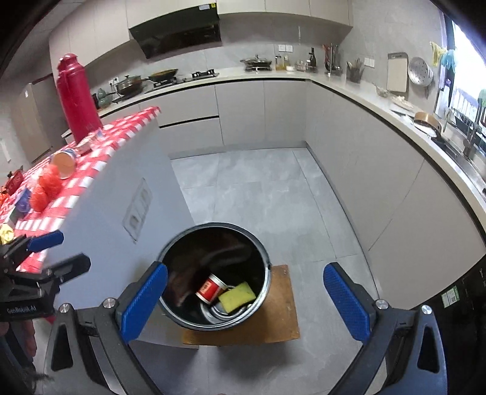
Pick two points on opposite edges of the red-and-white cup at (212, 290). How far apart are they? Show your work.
Actual span: about 5.6 cm
Edge pixels: (203, 283), (218, 296)
Apparent span = sqrt((218 - 203)^2 + (296 - 283)^2) = 20 px
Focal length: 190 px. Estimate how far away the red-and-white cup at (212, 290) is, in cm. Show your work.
Depth = focal length * actual span / apparent span = 190 * 5.6 / 20 = 53.2 cm
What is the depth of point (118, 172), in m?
0.377
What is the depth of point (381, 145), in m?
0.696
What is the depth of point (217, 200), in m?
1.430
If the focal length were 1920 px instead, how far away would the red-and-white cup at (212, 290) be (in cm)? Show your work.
Depth = focal length * actual span / apparent span = 1920 * 5.6 / 20 = 537.6 cm
